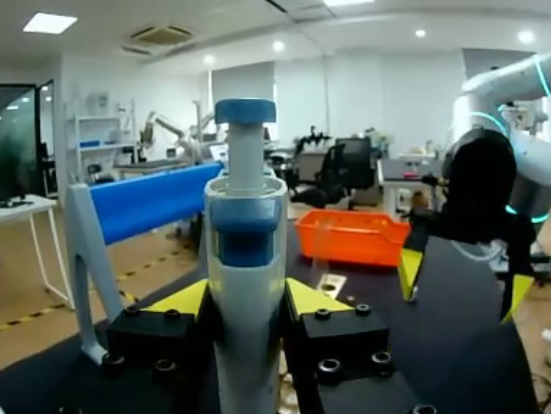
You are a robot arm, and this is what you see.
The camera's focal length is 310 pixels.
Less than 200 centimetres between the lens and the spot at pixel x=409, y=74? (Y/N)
N
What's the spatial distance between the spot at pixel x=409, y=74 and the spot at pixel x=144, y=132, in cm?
~438.7 centimetres
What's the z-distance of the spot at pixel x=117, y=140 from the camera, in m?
~4.535 metres
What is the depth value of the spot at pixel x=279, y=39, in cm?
~422.4 centimetres
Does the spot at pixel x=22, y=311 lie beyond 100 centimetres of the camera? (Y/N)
Y
